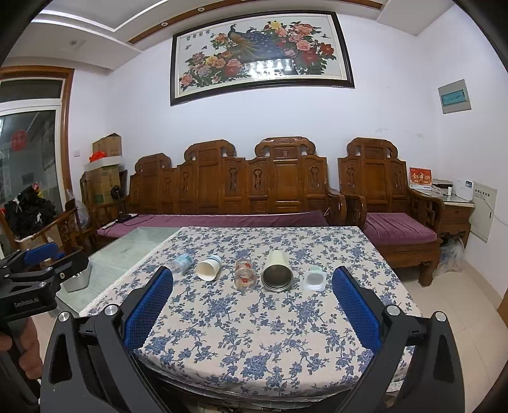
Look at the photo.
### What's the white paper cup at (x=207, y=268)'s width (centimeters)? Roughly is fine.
7

